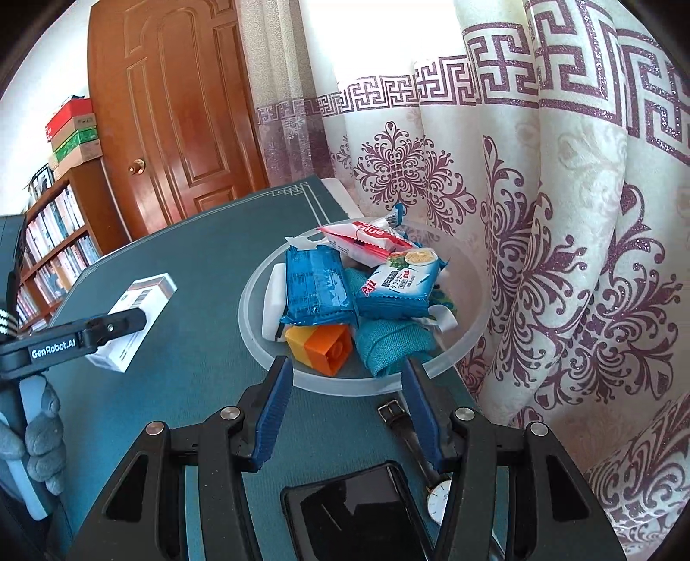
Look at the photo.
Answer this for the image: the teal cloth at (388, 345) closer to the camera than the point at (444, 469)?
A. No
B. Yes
A.
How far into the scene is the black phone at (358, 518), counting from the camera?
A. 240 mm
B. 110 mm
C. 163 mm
B.
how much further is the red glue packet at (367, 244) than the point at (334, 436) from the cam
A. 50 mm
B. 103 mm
A.
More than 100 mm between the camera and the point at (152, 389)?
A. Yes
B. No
A.
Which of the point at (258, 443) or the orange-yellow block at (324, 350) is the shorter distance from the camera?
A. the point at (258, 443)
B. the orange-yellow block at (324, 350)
A.
